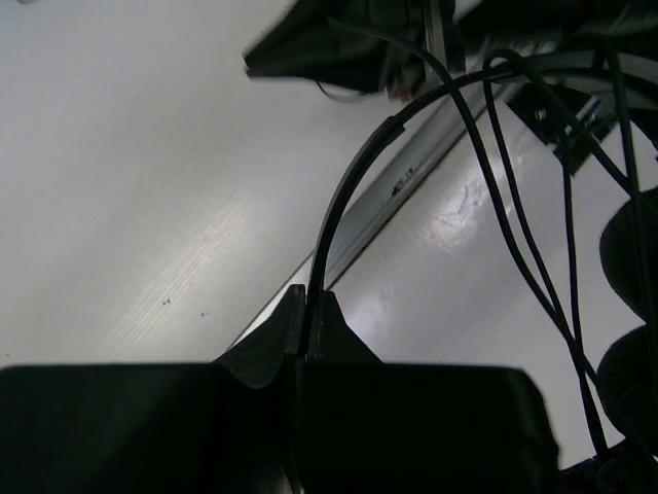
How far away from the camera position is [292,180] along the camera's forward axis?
0.441 meters

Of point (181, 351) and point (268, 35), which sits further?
point (181, 351)

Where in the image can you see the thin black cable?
(521, 221)

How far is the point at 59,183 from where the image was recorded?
0.416 metres

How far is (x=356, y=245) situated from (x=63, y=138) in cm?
32.7

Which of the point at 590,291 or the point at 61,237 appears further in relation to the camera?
the point at 590,291

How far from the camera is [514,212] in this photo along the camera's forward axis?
463 millimetres

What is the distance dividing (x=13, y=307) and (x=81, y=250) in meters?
0.091

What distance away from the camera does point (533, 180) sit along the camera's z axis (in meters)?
0.461

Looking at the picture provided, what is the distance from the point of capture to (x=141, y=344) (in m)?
0.434

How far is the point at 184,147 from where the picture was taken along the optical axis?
0.426m

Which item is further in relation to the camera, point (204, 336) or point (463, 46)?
point (204, 336)

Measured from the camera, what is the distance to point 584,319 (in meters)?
0.479

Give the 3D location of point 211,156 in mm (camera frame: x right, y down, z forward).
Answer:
(-126, -100, 430)

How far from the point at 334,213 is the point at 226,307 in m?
0.338

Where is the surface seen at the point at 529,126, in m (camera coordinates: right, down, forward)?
(0.227, -0.141, 0.453)

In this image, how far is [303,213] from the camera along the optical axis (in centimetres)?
44.4

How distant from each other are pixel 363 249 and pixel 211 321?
186 mm
